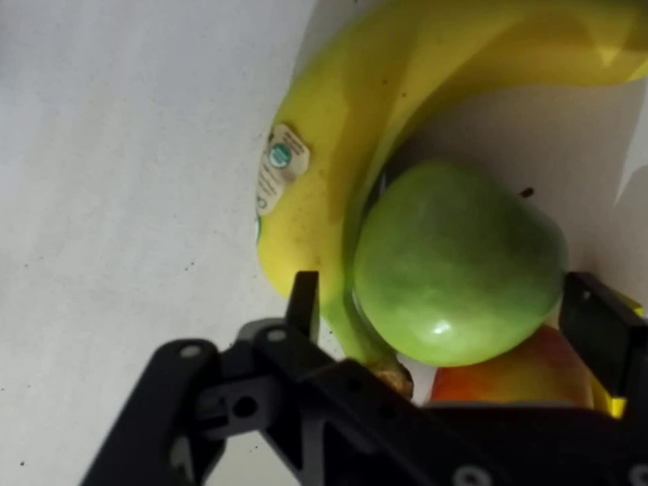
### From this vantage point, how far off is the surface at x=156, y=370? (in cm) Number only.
10.6

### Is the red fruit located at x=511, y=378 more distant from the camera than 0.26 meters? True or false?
False.

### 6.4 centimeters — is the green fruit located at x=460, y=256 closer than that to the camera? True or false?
False.

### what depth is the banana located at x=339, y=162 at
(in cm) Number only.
16.4

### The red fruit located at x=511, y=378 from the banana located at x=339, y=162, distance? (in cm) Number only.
9.5

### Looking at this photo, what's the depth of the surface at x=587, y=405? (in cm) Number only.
17.0

